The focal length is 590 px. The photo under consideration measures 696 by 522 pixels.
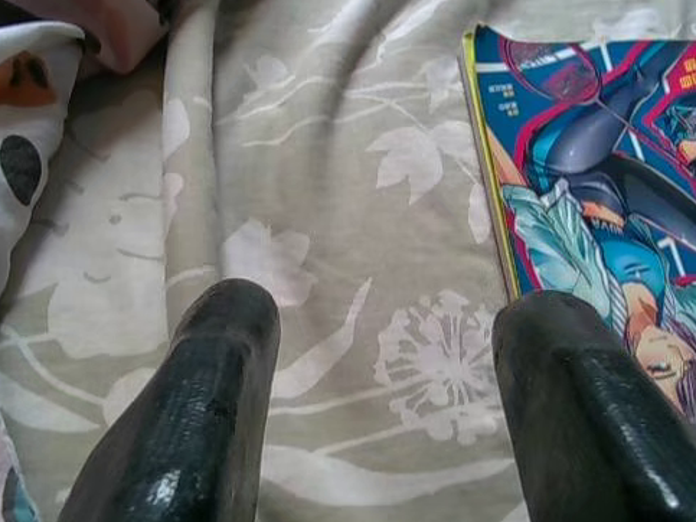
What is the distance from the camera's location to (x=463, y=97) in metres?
0.283

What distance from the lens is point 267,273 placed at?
0.237m

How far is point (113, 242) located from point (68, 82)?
69 millimetres

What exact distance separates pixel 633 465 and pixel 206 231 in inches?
7.39

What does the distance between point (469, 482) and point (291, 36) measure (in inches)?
8.58

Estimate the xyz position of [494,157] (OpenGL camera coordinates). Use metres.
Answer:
(0.064, 0.044, -0.254)

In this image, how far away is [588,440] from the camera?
2.54 inches

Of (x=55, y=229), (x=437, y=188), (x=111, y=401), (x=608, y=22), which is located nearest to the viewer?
(x=111, y=401)

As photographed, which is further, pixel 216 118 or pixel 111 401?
pixel 216 118

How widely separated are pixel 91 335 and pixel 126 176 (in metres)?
0.070

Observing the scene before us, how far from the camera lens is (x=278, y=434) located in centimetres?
20.6

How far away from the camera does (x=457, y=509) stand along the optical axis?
0.663 ft

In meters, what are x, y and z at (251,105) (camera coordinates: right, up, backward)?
(-0.044, 0.071, -0.269)

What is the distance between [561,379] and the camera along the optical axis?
7.2cm

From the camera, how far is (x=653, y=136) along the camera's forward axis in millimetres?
274

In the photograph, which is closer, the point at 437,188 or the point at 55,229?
the point at 55,229

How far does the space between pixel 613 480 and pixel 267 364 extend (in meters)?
0.058

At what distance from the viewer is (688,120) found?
0.918ft

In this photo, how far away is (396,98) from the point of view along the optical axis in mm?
280

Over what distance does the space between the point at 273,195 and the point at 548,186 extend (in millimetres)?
119

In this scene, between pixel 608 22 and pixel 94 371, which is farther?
pixel 608 22

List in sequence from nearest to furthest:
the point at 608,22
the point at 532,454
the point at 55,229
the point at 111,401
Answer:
1. the point at 532,454
2. the point at 111,401
3. the point at 55,229
4. the point at 608,22

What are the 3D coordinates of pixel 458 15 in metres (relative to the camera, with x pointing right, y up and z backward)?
(0.057, 0.127, -0.305)
